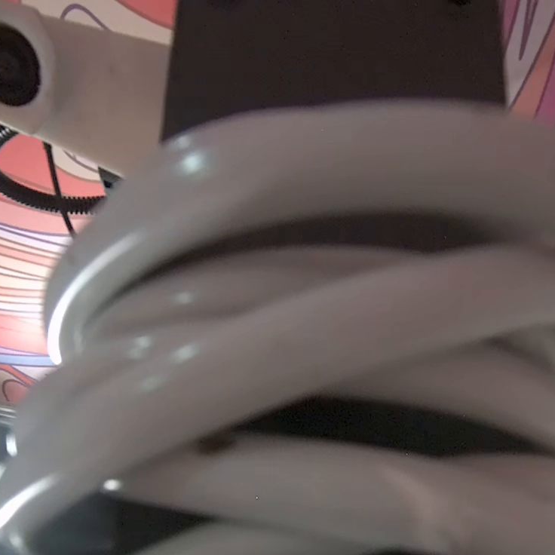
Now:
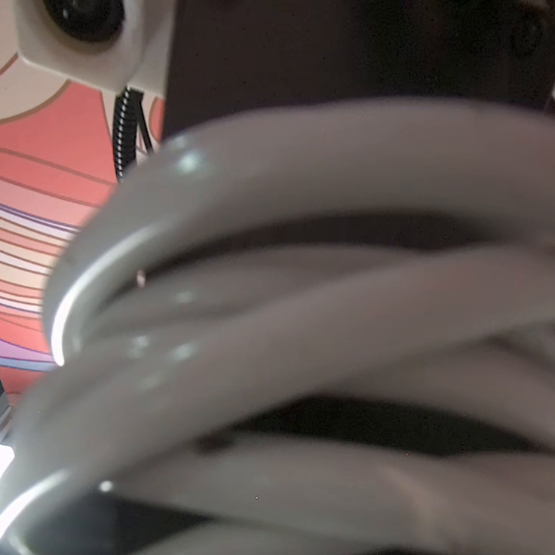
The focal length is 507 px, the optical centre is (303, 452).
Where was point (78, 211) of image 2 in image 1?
[15, 212]
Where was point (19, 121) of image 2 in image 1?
out of view
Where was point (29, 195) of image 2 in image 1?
out of view
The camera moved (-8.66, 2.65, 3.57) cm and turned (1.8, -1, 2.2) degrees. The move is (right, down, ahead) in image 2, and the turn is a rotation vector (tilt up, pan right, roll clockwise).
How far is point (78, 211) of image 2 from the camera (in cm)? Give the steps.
In image 1: (15, 212)
Lens distortion: small, but non-square pixels can throw off triangulation
Depth ≈ 62.9 cm
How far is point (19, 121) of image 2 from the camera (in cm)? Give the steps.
In image 1: out of view, so can't triangulate
Depth ≈ 57.1 cm
